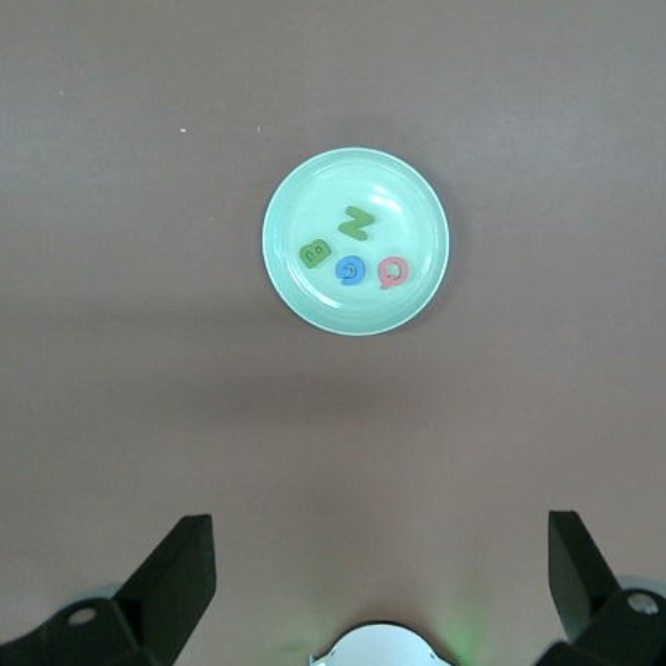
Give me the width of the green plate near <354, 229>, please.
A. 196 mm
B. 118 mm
A

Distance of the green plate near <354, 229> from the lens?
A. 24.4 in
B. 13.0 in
A

